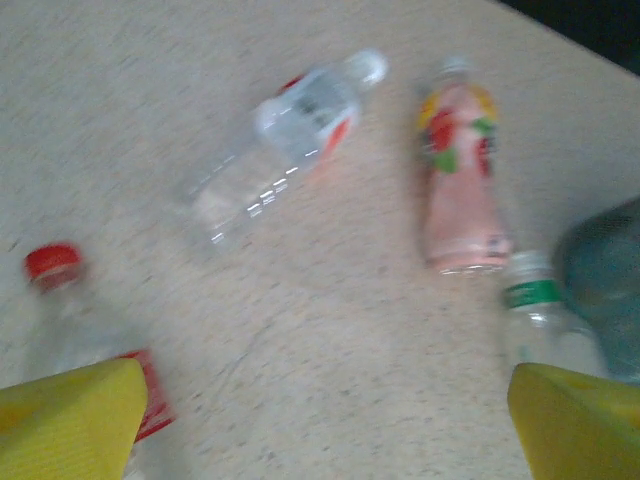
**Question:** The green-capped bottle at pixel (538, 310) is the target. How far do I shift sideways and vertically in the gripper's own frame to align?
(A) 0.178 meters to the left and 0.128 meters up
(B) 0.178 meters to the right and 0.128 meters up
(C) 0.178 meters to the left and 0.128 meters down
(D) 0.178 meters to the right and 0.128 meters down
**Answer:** (D) 0.178 meters to the right and 0.128 meters down

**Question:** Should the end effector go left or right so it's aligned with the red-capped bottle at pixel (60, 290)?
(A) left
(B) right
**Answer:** (A) left

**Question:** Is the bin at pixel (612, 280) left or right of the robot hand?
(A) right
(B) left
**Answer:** (A) right

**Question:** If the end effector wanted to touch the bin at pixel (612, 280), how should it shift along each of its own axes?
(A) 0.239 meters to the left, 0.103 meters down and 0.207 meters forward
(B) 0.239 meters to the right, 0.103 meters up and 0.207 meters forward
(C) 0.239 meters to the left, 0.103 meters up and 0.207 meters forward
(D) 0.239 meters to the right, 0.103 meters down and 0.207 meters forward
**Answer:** (D) 0.239 meters to the right, 0.103 meters down and 0.207 meters forward

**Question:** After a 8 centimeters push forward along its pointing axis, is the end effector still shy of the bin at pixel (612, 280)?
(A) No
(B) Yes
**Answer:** (B) Yes

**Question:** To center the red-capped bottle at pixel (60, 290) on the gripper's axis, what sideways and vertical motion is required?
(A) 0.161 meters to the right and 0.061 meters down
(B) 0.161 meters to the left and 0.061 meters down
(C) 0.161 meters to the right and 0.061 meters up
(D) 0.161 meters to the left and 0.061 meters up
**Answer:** (B) 0.161 meters to the left and 0.061 meters down

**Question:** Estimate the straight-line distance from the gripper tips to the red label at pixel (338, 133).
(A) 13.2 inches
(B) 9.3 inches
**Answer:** (B) 9.3 inches

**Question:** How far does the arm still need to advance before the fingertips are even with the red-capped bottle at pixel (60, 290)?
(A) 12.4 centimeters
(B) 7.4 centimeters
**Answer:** (A) 12.4 centimeters

